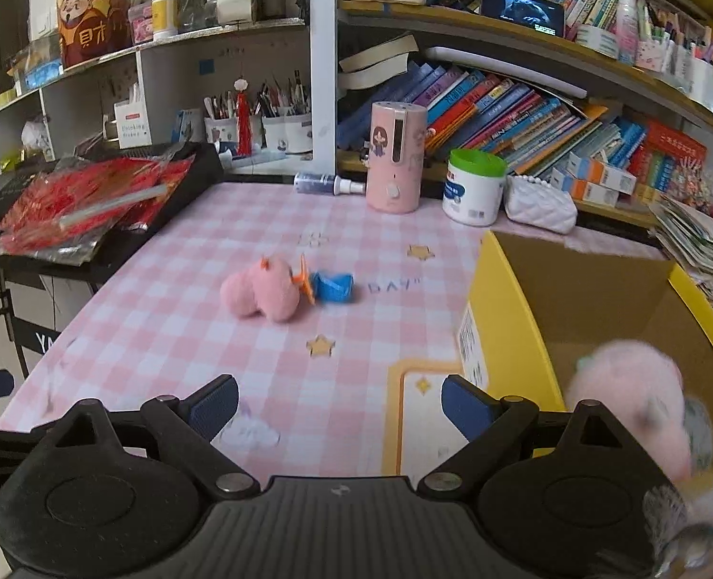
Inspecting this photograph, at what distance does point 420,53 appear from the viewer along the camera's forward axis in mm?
528

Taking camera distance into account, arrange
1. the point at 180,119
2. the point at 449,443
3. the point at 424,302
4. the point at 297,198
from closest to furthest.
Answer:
the point at 449,443
the point at 424,302
the point at 297,198
the point at 180,119

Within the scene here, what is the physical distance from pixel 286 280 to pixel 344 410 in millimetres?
129

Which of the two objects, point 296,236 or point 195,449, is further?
point 296,236

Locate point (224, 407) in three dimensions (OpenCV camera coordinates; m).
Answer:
(-0.044, 0.040, 0.109)

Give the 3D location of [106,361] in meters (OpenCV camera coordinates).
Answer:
(-0.241, 0.069, 0.277)

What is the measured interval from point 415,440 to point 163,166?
0.540 metres

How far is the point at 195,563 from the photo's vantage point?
0.033 metres

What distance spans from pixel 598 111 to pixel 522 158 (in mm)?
197

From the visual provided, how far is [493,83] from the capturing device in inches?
20.79

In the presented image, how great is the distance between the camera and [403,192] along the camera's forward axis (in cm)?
51.1

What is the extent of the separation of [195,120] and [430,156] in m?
0.545

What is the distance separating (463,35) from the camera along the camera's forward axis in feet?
1.593

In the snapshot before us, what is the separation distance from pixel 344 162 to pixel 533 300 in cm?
42.0

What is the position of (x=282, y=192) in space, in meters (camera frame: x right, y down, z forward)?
(-0.125, -0.166, 0.582)

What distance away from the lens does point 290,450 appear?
0.768 feet

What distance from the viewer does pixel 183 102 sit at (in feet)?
2.355

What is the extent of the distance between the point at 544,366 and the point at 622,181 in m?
0.619

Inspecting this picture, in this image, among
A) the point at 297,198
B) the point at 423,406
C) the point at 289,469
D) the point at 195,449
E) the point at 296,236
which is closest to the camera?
the point at 195,449

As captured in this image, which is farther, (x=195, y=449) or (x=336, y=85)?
(x=336, y=85)

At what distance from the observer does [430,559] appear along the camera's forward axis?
1.48 inches

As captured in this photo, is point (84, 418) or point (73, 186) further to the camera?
point (73, 186)

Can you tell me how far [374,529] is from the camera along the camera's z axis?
0.144 ft
